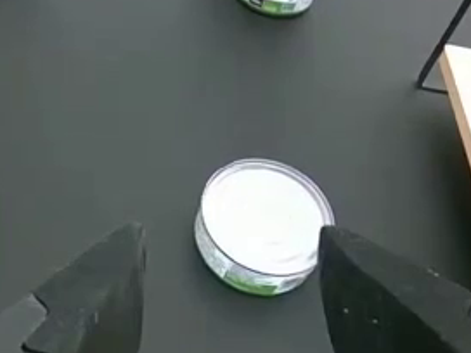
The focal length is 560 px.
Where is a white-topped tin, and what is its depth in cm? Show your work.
Location: (265, 225)
Edges: (235, 290), (284, 165)
Apparent size = √((284 − 235)² + (290 − 165)²) = 134 px
Real size ≈ 8.9 cm
Distance = focal length × real size / apparent size = 560 × 8.9 / 134 = 37.2 cm
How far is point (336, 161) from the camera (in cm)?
43.5
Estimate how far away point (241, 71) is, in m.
0.48
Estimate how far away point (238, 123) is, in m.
0.44
